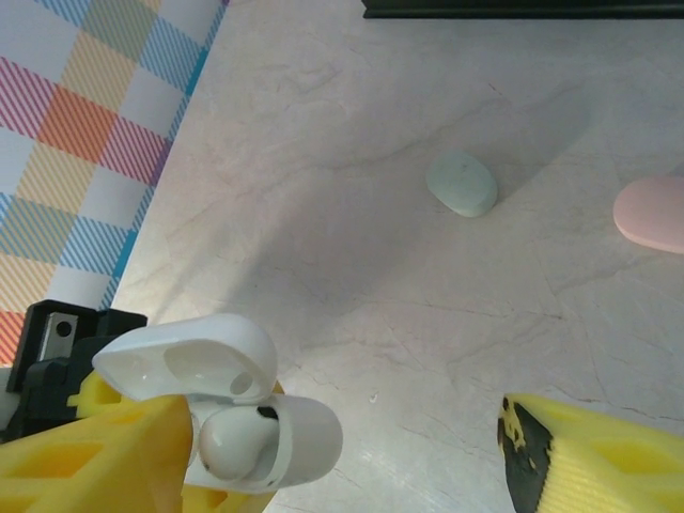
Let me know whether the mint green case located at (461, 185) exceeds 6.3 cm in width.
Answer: Nope
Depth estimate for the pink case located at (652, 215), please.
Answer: About 24.4 cm
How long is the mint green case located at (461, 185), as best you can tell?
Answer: About 5.9 cm
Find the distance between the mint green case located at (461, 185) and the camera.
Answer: About 32.3 cm
